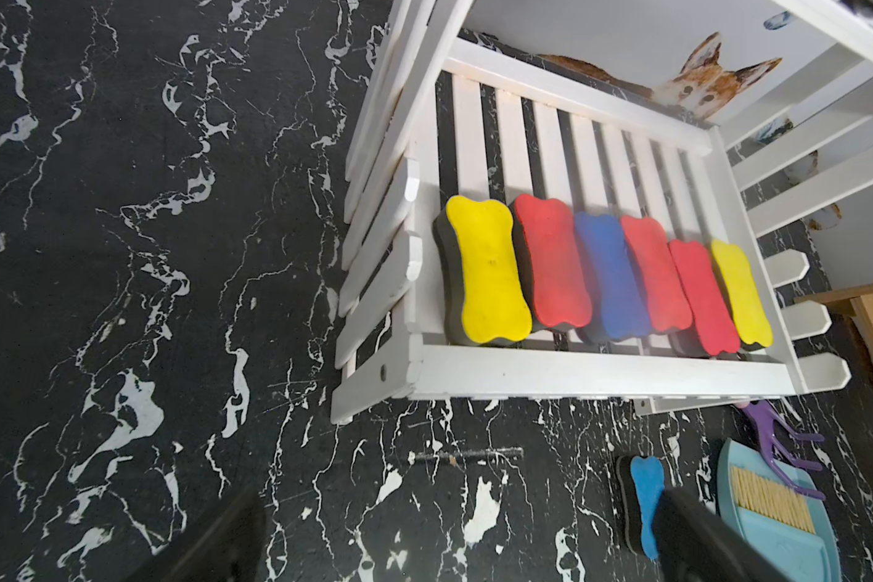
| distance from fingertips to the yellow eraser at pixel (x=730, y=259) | 10.9 inches. |
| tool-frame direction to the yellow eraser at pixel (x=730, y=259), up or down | Down. |
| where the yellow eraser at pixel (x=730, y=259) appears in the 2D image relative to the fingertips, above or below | Above. |
